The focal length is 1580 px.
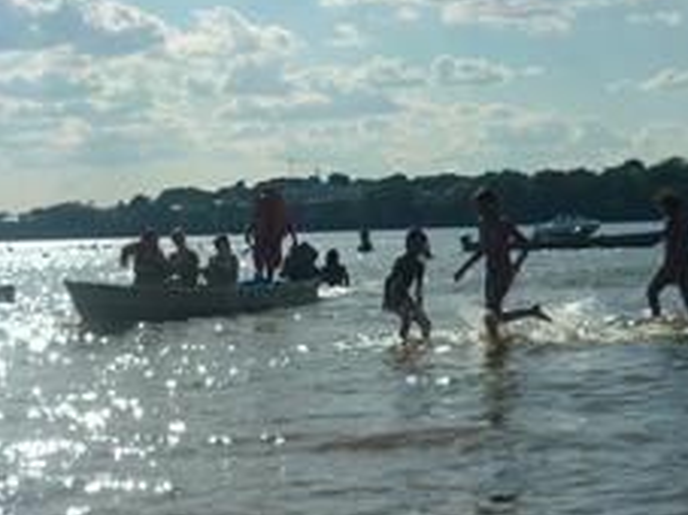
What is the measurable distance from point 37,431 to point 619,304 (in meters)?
18.4

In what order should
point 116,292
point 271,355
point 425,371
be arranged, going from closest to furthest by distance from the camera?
point 425,371
point 271,355
point 116,292

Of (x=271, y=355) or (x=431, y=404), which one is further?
(x=271, y=355)

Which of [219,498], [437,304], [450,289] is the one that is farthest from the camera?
[450,289]

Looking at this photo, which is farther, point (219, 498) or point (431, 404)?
point (431, 404)

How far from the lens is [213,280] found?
29656mm

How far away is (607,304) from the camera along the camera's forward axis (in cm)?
2998

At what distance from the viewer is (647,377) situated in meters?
15.0

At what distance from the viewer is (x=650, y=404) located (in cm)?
1288

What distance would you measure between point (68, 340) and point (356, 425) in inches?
572

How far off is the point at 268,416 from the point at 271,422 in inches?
17.3

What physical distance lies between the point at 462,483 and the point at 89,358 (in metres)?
12.8

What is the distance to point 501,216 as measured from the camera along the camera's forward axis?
19.6 meters

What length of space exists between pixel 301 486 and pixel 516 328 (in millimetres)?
12767

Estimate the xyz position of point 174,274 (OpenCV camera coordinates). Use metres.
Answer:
(-3.09, 0.30, 28.60)

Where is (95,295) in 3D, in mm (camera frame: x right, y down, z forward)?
(-4314, 659, 27247)

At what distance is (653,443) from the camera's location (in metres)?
10.7

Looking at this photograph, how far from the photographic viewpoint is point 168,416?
547 inches

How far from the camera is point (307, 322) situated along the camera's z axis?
87.9ft

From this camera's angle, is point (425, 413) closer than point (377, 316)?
Yes

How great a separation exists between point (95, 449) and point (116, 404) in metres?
3.30

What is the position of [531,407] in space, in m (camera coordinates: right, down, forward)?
(1.53, 1.22, 13.00)

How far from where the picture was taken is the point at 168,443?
1204 centimetres
